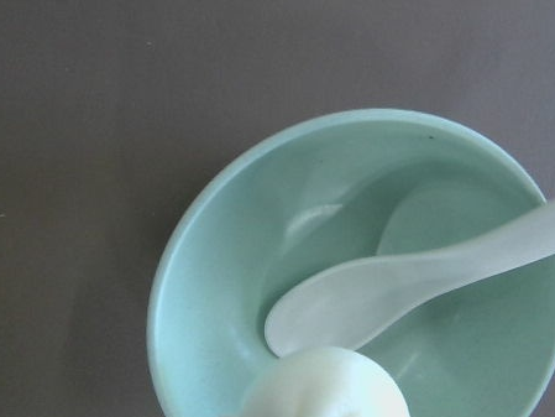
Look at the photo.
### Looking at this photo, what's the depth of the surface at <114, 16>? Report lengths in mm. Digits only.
194

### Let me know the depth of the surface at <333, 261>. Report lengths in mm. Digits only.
216

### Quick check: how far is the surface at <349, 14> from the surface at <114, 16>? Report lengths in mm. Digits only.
83

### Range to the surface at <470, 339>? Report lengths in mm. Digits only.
214

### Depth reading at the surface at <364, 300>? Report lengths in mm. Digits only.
209

